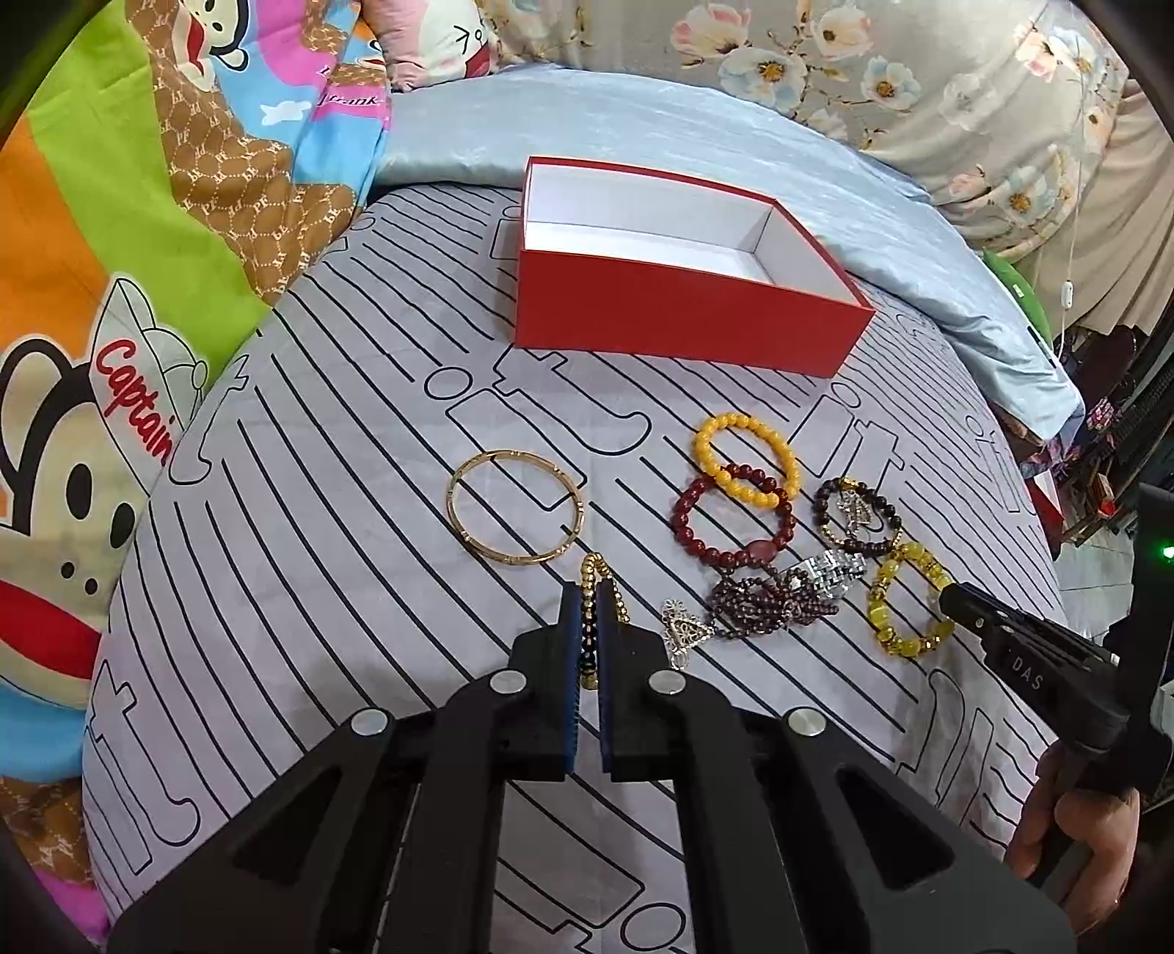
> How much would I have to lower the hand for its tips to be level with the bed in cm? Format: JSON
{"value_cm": 4.9}
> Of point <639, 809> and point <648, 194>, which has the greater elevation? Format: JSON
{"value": "point <648, 194>"}
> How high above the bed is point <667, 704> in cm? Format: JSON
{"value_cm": 9.7}
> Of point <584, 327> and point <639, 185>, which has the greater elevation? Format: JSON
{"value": "point <639, 185>"}
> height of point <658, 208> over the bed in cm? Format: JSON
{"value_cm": 2.4}
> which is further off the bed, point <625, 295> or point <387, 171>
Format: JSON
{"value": "point <625, 295>"}
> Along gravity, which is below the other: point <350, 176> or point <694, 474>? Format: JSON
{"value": "point <694, 474>"}
